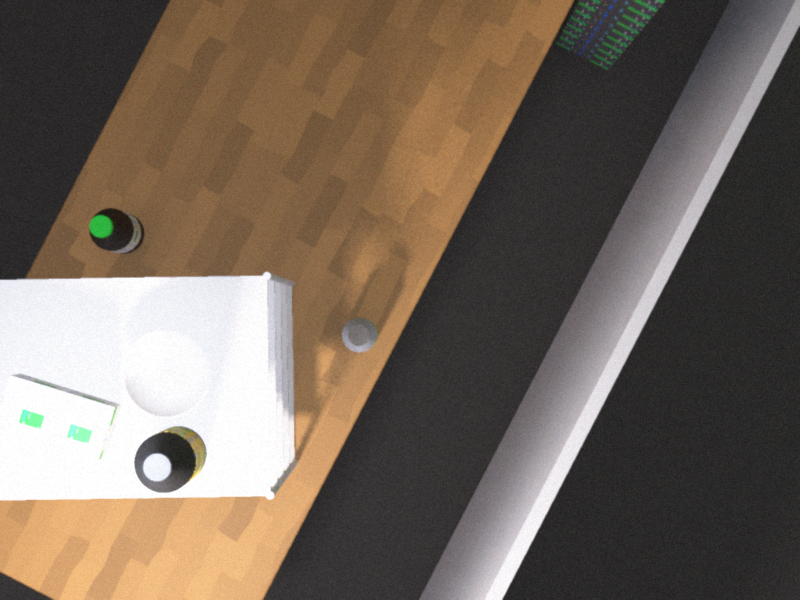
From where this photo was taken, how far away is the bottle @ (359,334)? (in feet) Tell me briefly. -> About 9.2 ft.
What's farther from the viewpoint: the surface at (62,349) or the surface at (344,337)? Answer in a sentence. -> That would be the surface at (344,337).
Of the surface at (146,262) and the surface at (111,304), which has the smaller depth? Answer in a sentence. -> That's the surface at (111,304).
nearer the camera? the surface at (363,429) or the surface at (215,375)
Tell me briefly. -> Looks like the surface at (215,375).
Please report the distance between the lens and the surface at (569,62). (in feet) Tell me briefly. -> 12.4 ft, roughly.
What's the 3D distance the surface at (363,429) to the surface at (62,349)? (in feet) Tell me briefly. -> Estimated: 4.7 ft.
